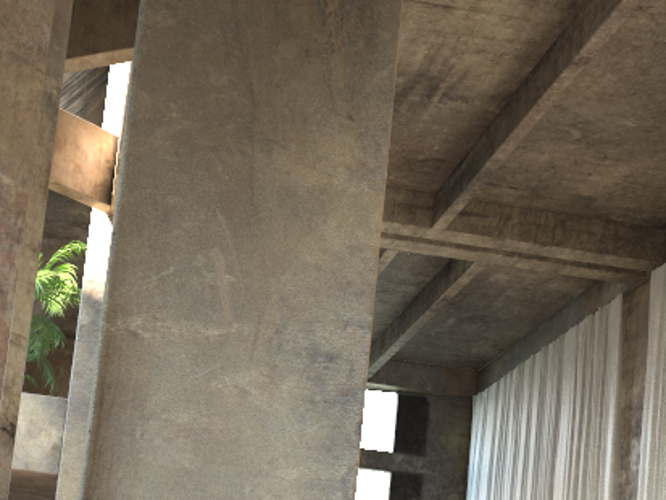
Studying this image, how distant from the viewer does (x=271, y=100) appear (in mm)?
6097

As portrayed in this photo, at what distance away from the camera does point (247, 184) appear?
5.96m

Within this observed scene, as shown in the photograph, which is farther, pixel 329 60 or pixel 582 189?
pixel 582 189

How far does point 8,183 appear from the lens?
5.10 meters

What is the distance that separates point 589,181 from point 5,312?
16636mm

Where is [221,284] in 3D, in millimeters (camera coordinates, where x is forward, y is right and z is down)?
(5805, -450, 139)

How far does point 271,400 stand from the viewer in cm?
570

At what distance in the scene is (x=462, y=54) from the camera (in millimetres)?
17670

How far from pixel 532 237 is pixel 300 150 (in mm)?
16157

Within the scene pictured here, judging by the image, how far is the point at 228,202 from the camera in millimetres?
5922

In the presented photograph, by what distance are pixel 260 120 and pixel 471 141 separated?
14077 mm

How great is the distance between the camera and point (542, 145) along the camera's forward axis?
19.9 m

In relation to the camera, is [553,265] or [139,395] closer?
[139,395]

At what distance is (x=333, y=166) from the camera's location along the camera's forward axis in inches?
239

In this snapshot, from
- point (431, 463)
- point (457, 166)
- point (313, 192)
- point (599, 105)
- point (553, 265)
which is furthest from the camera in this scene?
point (431, 463)

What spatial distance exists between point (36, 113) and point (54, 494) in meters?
12.6

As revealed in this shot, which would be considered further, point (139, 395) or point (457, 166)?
point (457, 166)

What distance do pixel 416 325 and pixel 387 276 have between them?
1268 mm

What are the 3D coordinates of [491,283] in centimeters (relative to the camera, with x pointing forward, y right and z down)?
(2541, 274, 61)

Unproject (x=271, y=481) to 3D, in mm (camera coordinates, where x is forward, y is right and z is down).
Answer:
(5597, -238, 913)

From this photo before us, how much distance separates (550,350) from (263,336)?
20741 millimetres

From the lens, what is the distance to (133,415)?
219 inches

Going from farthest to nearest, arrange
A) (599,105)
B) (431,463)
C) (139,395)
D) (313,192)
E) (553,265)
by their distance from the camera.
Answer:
1. (431,463)
2. (553,265)
3. (599,105)
4. (313,192)
5. (139,395)
